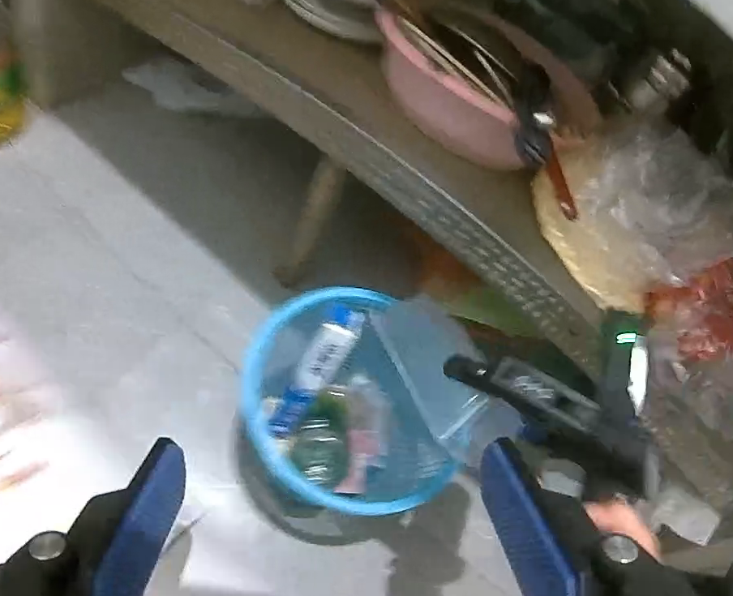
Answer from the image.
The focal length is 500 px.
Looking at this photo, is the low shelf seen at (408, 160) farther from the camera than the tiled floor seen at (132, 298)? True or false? False.
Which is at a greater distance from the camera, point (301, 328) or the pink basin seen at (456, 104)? point (301, 328)
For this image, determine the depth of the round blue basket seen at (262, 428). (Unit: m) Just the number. 0.456
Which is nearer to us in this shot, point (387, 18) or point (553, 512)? point (553, 512)
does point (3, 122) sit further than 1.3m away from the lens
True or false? False.
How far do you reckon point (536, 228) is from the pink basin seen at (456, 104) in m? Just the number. 0.155
